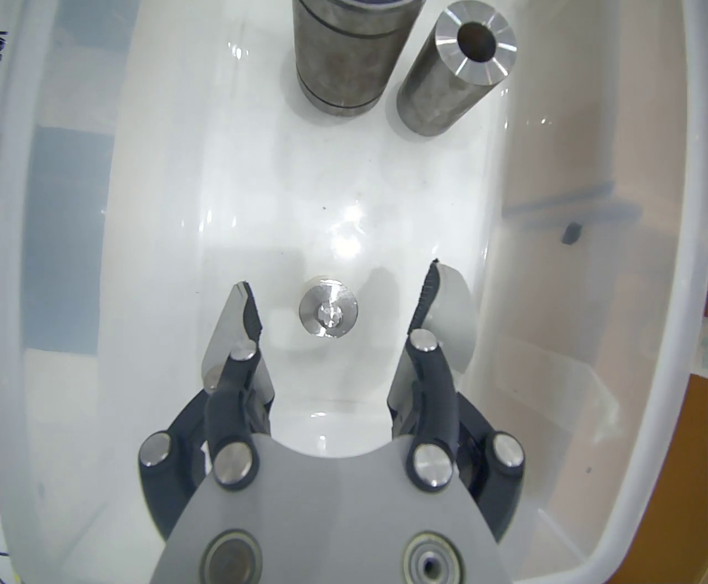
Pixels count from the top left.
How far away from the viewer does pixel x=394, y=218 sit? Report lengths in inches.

About 6 inches.

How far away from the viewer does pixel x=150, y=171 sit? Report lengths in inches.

About 5 inches.

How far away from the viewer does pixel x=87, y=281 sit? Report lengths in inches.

About 5 inches.

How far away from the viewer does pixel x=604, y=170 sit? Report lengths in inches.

About 4 inches.

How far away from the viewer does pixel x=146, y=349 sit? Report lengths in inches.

About 6 inches.

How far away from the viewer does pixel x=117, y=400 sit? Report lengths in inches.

About 6 inches.

